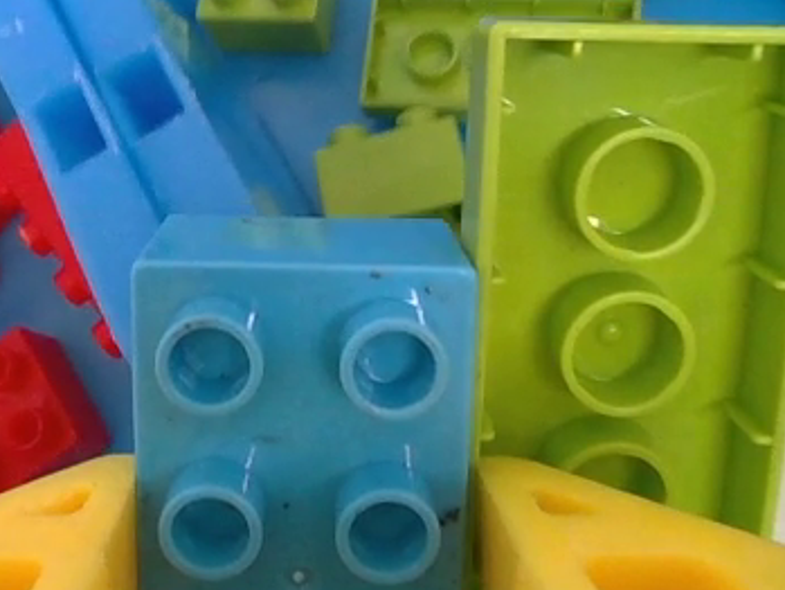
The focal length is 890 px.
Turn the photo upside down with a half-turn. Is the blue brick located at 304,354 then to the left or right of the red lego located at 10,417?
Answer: Left.
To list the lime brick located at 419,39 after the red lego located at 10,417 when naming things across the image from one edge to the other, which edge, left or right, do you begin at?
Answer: Left.
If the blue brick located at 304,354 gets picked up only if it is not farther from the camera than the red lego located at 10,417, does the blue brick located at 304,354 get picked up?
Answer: Yes.
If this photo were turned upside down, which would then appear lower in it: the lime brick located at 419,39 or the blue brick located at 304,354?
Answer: The lime brick.
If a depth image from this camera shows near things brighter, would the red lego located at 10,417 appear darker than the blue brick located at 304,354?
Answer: Yes.
